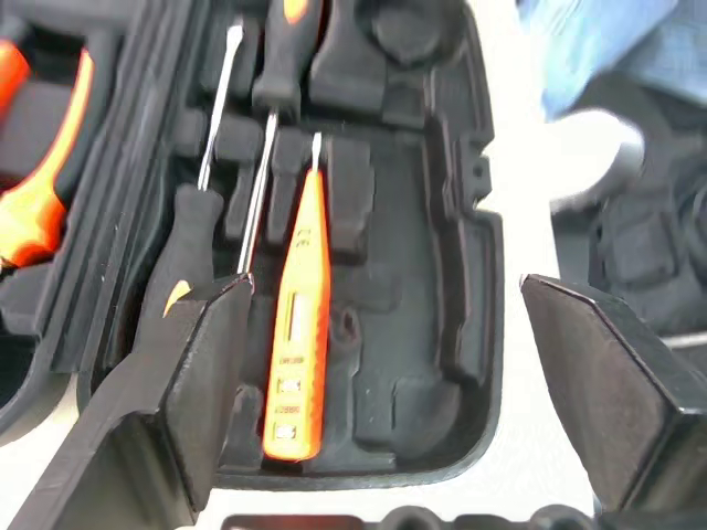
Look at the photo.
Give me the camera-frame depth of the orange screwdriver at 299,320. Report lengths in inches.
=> The depth is 6.0 in.
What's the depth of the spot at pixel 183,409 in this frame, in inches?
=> Roughly 2.5 in from the viewpoint.
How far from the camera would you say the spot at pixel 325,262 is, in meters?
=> Roughly 0.164 m.
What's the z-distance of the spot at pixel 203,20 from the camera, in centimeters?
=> Depth: 19.8 cm.
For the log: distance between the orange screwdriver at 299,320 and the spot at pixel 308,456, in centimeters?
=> Roughly 4.4 cm in a straight line.
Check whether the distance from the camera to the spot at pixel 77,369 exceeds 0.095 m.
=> yes
